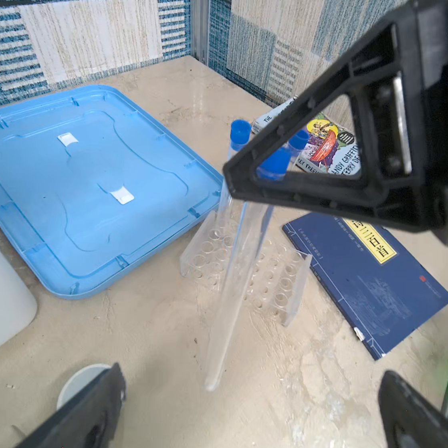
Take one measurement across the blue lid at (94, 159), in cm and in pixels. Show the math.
Real span ≈ 25.7 cm
Endpoints: (0, 226), (153, 119)
Span in the image = sqrt((153 - 0)^2 + (226 - 119)^2) = 187 px
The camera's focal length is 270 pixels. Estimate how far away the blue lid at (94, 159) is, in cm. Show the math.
Distance = focal length * real span / span in the image = 270 * 25.7 / 187 = 37.1 cm
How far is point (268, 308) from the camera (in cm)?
30.5
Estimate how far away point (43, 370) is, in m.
0.237
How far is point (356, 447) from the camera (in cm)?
24.3
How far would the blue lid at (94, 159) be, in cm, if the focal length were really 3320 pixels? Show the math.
Distance = focal length * real span / span in the image = 3320 * 25.7 / 187 = 456.3 cm
